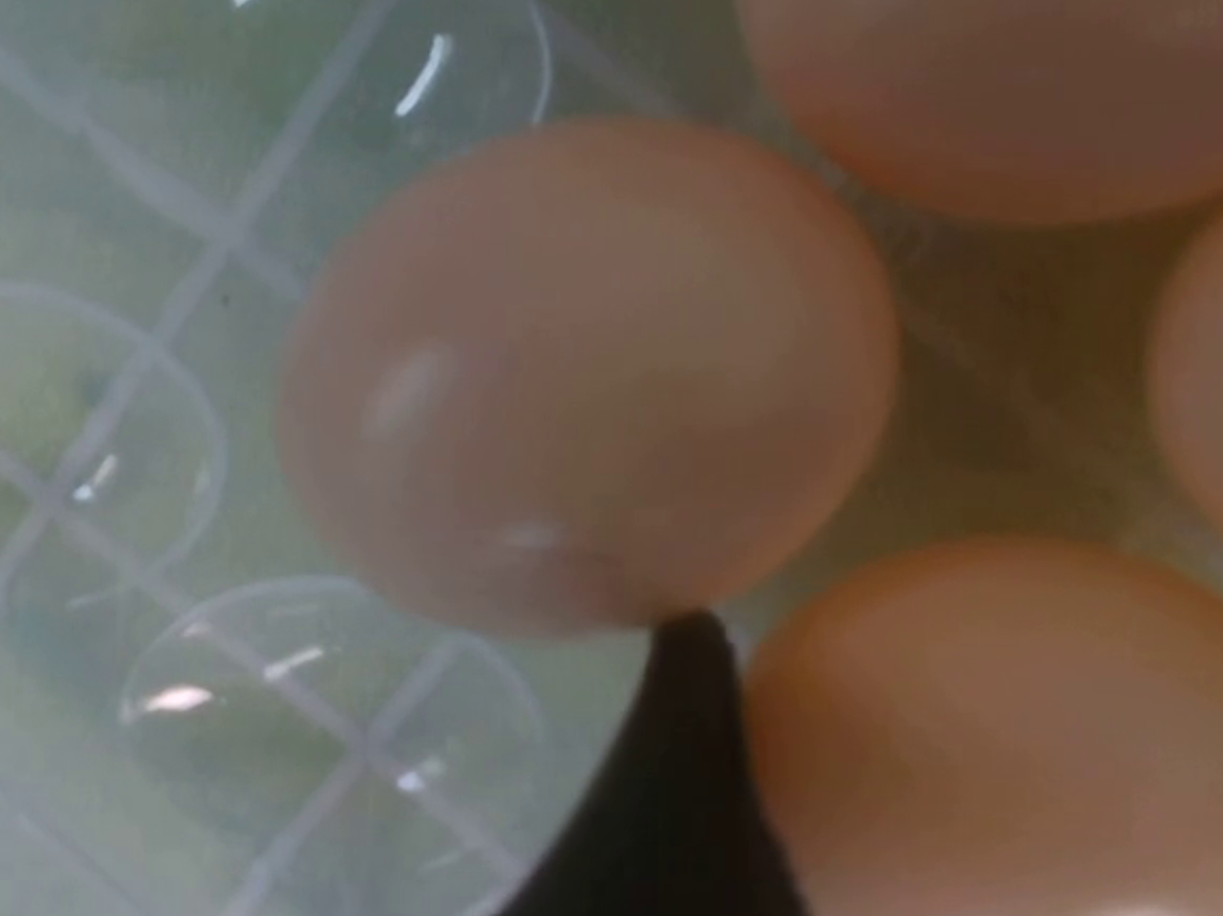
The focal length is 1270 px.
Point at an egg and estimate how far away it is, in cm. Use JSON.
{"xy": [593, 371], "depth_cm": 10.2}
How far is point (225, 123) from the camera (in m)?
0.142
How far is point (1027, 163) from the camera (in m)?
0.098
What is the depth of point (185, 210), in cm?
14.5
